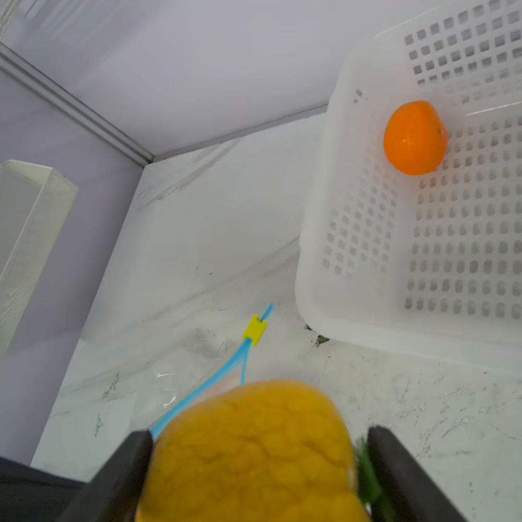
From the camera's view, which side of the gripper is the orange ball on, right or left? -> right
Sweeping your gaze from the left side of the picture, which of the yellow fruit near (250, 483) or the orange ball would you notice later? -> the orange ball
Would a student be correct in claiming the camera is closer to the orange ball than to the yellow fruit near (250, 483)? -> no
